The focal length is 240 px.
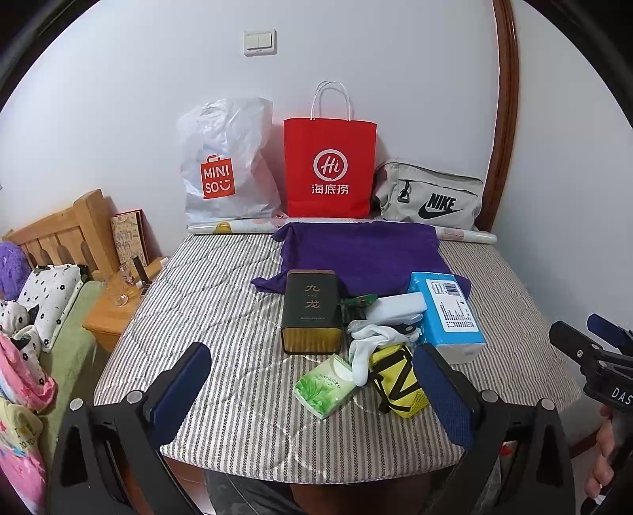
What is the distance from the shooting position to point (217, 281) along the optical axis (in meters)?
0.457

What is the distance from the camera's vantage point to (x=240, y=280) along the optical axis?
459 millimetres

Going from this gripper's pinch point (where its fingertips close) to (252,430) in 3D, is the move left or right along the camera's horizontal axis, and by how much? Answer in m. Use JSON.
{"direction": "left", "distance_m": 0.073}

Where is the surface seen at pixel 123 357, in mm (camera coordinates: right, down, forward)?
(-315, 136, 297)

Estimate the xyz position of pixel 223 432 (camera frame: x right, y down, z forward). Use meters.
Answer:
(-0.109, 0.192, 0.239)

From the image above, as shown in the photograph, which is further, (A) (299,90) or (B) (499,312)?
(A) (299,90)

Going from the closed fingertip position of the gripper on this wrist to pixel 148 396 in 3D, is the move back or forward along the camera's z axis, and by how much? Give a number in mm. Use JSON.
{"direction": "back", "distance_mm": 69}

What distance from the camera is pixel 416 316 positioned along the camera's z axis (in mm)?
316

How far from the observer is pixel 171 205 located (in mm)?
712

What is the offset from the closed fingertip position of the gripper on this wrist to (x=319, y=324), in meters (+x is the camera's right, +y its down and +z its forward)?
(0.008, 0.027, 0.171)

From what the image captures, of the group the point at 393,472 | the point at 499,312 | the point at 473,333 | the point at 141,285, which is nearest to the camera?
the point at 393,472

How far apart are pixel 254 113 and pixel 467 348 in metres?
0.624

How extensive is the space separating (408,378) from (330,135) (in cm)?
52.8

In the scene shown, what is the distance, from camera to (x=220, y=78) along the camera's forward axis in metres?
0.479

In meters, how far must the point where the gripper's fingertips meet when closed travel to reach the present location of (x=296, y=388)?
0.173

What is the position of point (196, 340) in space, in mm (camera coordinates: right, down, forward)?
(-183, 102, 342)

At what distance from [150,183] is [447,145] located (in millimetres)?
997

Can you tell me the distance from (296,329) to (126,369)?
0.946 ft

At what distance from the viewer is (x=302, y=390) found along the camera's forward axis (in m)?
0.268

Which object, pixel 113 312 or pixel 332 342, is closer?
pixel 332 342

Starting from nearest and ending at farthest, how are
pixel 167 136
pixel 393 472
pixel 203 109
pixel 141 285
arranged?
pixel 393 472
pixel 203 109
pixel 167 136
pixel 141 285

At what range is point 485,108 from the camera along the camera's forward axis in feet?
1.677

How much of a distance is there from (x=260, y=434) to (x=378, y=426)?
143 mm

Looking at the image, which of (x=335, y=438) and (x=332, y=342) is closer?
(x=335, y=438)

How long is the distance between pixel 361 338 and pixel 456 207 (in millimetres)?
512

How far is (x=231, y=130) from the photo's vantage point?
46.6 cm

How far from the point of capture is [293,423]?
256mm
